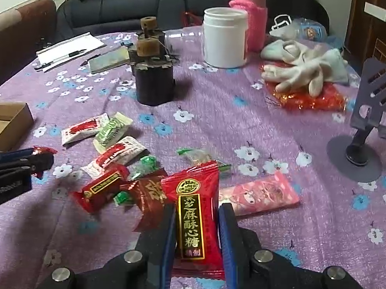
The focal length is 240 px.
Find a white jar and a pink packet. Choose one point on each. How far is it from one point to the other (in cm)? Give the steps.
White jar: at (224, 38), depth ~ 39.1 cm
Pink packet: at (259, 193), depth ~ 20.7 cm
Gap across the image ~ 23.5 cm
Depth gap = 39.1 - 20.7 = 18.4 cm
Total distance = sqrt(gap across the image**2 + depth gap**2) = sqrt(23.5**2 + 18.4**2) = 29.8 cm
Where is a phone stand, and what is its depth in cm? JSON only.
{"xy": [369, 123], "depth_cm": 21.4}
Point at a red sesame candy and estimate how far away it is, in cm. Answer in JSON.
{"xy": [198, 220], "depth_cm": 10.6}
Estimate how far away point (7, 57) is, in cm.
108.7
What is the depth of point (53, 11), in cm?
142.7
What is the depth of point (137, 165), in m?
0.26
